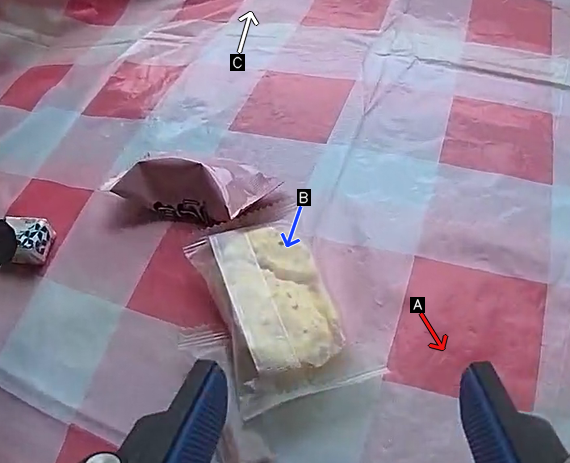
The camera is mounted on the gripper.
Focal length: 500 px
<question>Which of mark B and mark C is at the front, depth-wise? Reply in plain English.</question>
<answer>Comparing mark B and mark C, the smaller distance from the camera belongs to mark B.</answer>
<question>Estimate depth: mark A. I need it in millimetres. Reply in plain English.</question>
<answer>From where the picture was taken, mark A is about 172mm away.</answer>
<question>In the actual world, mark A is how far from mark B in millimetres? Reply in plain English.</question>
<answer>Mark A and mark B are 71mm apart.</answer>
